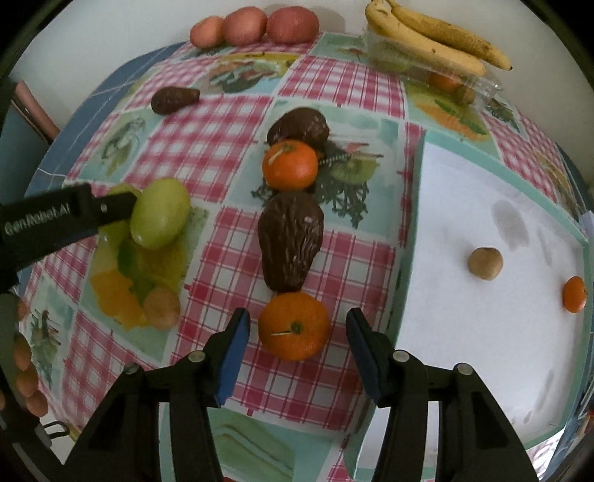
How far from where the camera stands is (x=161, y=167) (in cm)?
16.9

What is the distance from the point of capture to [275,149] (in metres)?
0.131

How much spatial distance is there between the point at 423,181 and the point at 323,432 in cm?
18.8

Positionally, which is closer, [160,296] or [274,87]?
[160,296]

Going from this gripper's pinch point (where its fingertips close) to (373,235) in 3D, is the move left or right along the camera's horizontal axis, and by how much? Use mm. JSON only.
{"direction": "right", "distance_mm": 49}

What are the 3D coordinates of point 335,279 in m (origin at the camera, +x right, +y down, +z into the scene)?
(0.024, 0.015, 0.135)

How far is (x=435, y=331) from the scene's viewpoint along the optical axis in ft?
0.390

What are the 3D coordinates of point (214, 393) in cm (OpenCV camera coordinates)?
(-2.7, 4.6, 6.2)

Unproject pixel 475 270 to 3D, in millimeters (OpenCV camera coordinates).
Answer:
(121, 10, 119)

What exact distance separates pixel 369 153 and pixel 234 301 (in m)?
0.146

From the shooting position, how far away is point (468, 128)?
0.163 m

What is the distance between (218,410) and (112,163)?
0.266m

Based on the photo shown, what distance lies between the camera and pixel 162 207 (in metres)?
0.119

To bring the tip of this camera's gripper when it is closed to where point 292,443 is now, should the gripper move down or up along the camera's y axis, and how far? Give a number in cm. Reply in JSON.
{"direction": "down", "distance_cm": 8.2}

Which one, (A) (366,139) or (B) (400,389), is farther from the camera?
(A) (366,139)

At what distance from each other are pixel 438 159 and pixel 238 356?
0.196 meters

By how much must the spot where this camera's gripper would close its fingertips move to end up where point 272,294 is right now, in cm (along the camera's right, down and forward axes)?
(-1.5, -1.3, 0.5)

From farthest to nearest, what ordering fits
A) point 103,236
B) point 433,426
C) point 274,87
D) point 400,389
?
point 274,87 > point 103,236 > point 433,426 > point 400,389

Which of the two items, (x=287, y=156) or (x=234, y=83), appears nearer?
(x=287, y=156)

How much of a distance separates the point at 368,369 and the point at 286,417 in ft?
0.247

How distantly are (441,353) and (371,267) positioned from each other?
0.076 meters

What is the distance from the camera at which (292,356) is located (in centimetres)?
10.5

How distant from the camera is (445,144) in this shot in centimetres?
13.3

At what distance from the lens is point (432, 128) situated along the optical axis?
0.526 ft

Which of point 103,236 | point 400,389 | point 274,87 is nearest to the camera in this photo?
point 400,389

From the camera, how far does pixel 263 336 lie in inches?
4.27

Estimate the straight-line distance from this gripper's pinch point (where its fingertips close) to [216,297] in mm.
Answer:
52
